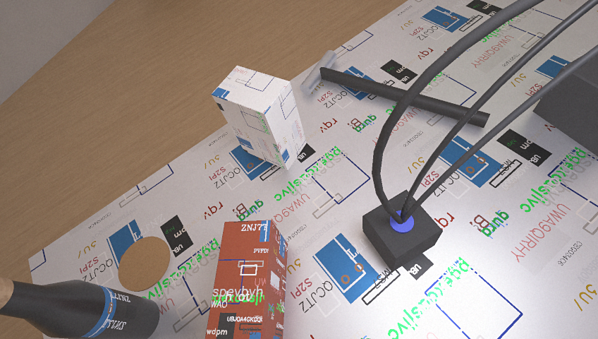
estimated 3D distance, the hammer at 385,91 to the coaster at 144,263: 516 millimetres.
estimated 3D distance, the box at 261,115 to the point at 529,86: 483 millimetres.
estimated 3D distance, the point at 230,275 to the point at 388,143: 343 millimetres.
